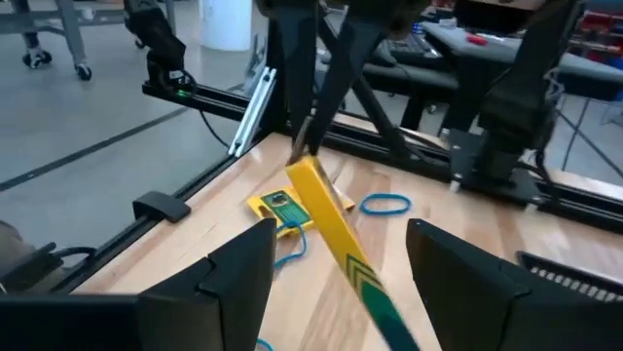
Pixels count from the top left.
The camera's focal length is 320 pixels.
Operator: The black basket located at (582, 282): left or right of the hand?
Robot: right
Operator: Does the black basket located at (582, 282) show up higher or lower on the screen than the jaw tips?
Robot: lower
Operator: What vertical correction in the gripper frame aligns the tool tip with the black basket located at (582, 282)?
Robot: down: 5.1 inches
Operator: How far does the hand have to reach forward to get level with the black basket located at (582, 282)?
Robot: 5.2 inches
